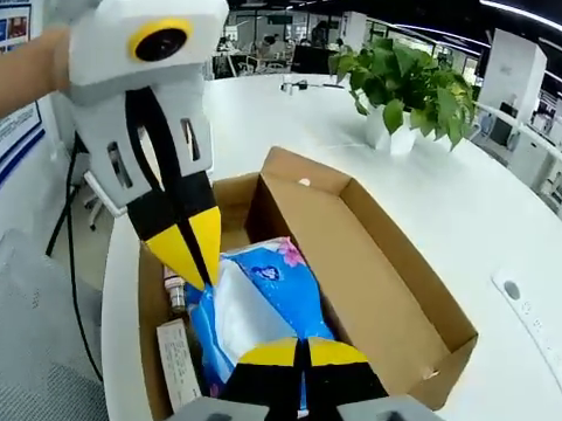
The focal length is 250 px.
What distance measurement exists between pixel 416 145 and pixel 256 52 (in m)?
5.40

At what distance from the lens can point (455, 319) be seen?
0.20 meters

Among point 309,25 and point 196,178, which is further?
point 309,25

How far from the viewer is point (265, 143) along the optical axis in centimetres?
59.6

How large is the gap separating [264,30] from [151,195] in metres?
6.54

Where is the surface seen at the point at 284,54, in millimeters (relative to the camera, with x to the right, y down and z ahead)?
(1, -3623, 4887)

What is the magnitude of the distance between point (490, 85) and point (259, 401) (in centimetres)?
575.0

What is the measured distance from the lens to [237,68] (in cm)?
468.3

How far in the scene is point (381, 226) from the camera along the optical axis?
322mm

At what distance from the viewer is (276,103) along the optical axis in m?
0.88

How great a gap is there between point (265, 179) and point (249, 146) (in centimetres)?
30.6

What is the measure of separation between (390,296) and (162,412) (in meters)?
0.24

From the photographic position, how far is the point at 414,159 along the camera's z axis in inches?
22.48

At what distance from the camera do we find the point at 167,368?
153 mm

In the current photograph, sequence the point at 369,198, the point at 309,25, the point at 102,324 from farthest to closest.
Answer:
the point at 309,25, the point at 369,198, the point at 102,324

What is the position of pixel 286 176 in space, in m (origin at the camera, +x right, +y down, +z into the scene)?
(0.008, -0.048, 0.340)

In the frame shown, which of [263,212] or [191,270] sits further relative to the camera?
[263,212]

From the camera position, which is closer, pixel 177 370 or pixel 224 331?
pixel 224 331

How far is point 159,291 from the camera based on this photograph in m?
0.24

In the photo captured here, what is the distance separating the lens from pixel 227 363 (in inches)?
4.48

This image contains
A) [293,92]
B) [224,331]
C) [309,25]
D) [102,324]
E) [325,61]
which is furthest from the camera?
[309,25]

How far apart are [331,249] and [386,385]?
14.6cm

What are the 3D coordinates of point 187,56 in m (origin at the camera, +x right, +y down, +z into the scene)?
(-0.048, -0.077, 0.099)
